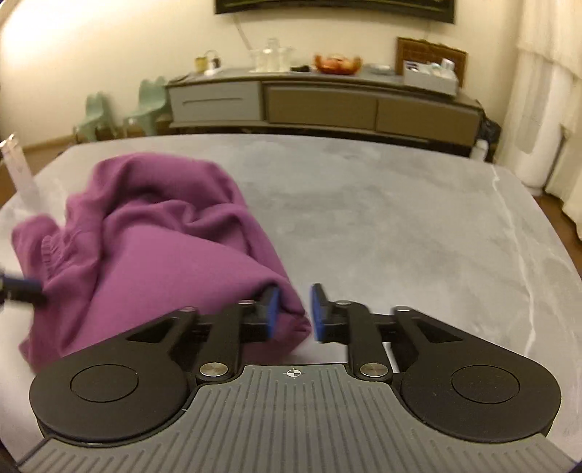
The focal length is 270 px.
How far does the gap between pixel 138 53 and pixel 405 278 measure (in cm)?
245.5

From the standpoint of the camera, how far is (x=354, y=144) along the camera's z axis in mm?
546

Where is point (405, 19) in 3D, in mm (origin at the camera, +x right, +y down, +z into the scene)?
(672, -1331, 1194)

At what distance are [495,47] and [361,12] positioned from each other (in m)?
0.921

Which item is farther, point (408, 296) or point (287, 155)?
point (287, 155)

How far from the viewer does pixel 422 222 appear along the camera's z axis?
1.178ft

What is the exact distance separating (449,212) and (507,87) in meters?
1.768

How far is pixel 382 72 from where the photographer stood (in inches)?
53.59

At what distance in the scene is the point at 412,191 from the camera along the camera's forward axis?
417 millimetres

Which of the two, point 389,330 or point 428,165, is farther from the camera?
point 428,165

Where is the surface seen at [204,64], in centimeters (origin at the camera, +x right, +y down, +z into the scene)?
(-65.6, -120.0, 157.7)

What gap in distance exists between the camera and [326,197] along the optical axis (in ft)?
1.328

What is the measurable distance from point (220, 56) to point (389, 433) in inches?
82.16

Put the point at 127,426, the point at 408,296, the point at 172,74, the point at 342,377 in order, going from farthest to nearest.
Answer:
the point at 172,74 → the point at 408,296 → the point at 342,377 → the point at 127,426

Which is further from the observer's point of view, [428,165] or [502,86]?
[502,86]

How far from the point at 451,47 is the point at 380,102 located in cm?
74.5

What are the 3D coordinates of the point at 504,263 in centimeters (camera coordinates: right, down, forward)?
(28.6, 4.0, 29.5)

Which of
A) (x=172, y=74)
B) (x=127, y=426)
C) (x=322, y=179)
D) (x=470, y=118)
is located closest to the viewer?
(x=127, y=426)

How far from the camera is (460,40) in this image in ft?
3.826

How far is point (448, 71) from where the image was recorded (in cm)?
109.4

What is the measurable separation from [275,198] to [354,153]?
8.22 inches

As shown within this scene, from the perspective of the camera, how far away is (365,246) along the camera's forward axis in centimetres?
32.9

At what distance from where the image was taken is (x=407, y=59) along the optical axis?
1.345 m
